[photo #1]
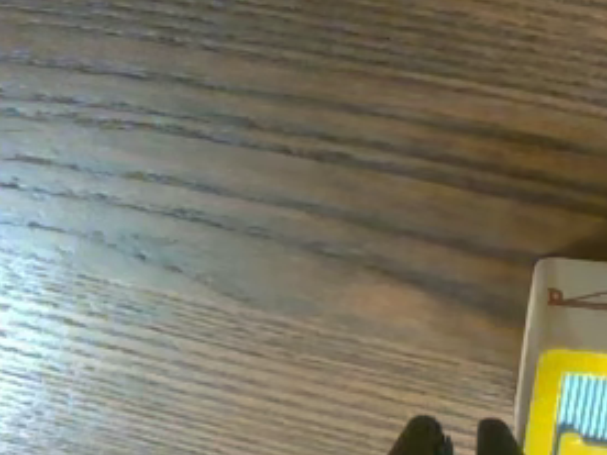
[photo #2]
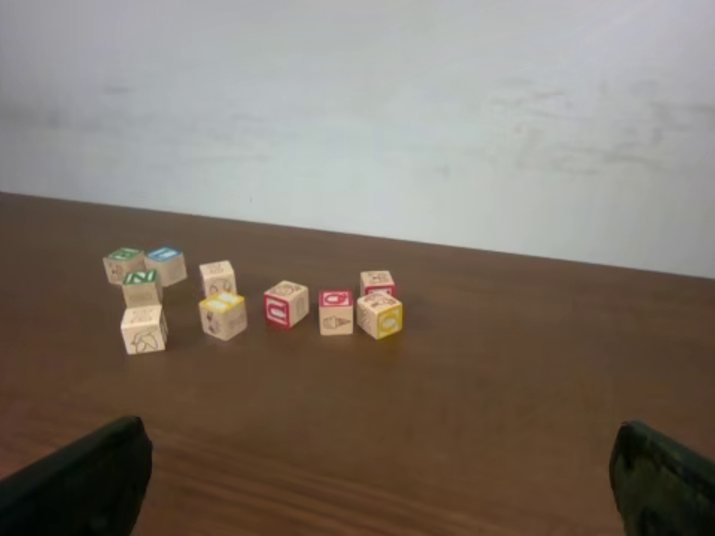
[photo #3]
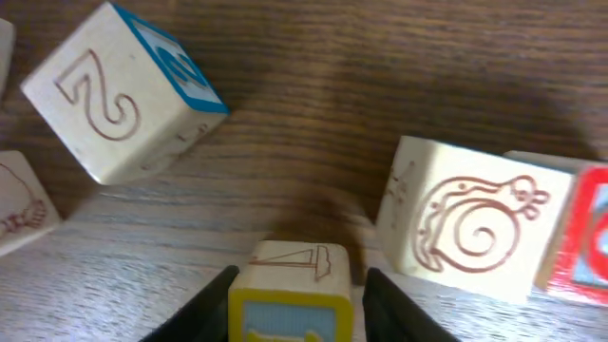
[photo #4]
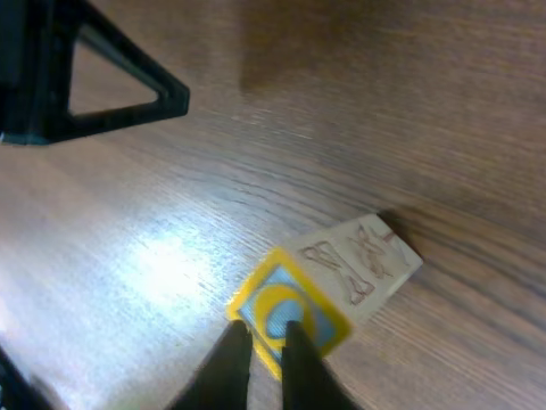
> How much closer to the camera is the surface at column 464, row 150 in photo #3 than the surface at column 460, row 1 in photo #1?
0.038 meters
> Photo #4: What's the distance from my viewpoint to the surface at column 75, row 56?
0.298 meters
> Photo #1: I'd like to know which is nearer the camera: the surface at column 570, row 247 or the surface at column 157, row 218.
the surface at column 570, row 247
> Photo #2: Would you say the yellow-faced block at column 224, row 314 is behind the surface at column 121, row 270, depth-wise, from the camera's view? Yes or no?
no
